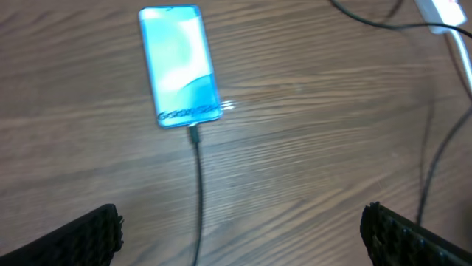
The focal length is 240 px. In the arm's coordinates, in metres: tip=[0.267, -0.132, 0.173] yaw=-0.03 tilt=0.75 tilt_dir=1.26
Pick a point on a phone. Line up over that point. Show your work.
Phone: at (174, 38)
Spot straight below the gripper: (193, 204)
Offset right in the image ≈ -0.036 m
Offset up in the image ≈ 0.199 m
Image right, in the arm's axes = (cos(yaw), sin(yaw)) = (cos(-0.03), sin(-0.03)) = (1.000, -0.030)
Image up, in the arm's axes = (-sin(yaw), cos(yaw)) = (0.030, 1.000)
Move = offset right × image right + offset up × image up = -0.036 × (1.000, -0.030) + 0.199 × (0.030, 1.000) = (-0.030, 0.200) m
Target = tip + move = (0.267, -0.132) + (-0.030, 0.200) = (0.237, 0.068) m
Distance to move = √((-0.030)² + 0.200²) = 0.202 m
Lined up to begin with (within 0.02 m)? 0.202 ≥ 0.02, so no
